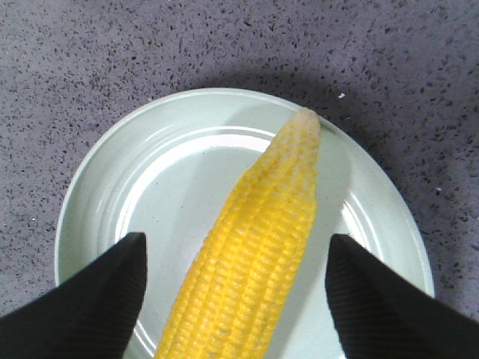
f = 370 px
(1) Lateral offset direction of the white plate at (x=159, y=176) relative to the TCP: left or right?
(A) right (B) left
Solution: B
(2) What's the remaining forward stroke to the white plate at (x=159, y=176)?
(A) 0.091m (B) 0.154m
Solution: A
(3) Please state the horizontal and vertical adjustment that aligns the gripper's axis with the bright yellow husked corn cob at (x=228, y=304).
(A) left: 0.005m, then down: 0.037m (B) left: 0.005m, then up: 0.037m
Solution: A
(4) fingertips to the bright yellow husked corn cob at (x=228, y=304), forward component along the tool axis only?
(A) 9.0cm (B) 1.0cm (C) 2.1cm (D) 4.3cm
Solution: C
